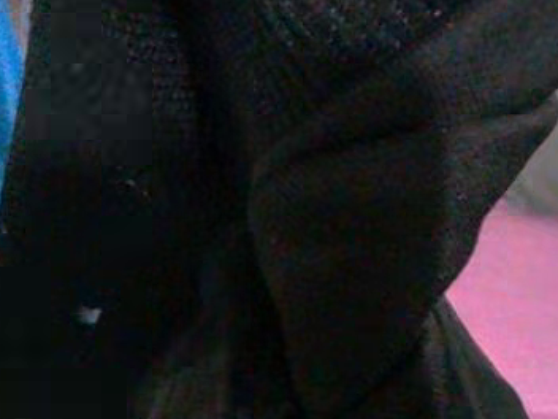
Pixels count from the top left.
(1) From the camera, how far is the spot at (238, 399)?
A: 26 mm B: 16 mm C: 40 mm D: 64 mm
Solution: D
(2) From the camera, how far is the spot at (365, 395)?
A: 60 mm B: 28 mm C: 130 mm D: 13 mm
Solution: A
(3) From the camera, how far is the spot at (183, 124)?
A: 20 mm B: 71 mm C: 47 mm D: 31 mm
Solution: B
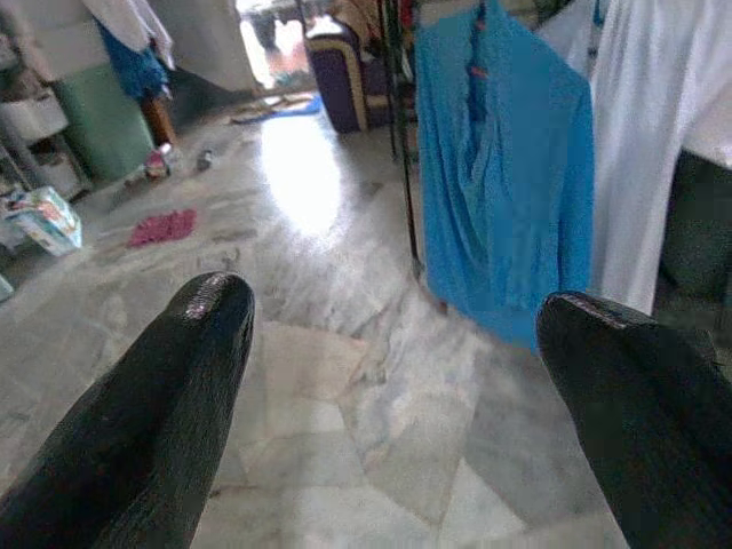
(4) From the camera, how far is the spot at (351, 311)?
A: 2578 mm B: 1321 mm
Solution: B
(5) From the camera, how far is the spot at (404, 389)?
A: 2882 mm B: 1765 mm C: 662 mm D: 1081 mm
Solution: D
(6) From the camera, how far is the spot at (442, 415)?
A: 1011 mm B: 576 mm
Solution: A
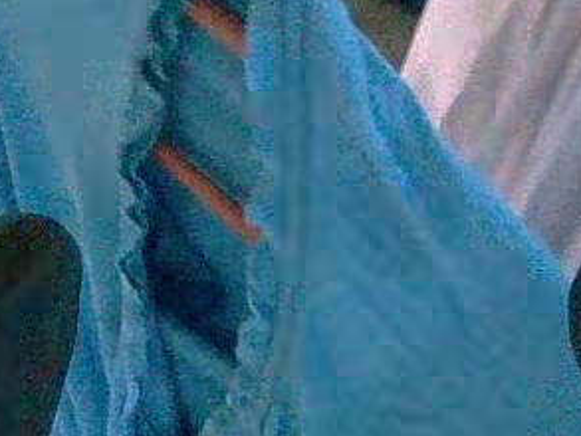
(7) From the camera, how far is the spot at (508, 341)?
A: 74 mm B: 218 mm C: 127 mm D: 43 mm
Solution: C
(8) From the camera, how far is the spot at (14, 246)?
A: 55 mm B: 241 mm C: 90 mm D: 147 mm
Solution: C
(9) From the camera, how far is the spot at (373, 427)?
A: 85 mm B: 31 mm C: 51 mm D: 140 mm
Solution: D
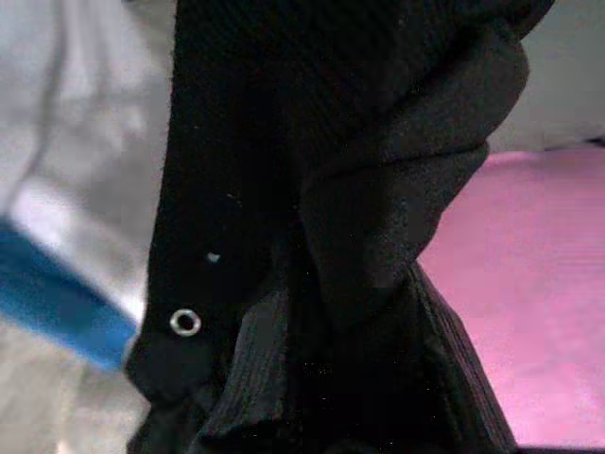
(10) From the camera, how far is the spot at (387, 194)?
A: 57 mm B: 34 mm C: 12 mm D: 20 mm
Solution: A
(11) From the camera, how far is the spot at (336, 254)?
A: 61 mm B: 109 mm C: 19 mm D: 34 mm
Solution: A
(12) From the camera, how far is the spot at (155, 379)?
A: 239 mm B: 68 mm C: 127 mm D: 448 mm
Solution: C
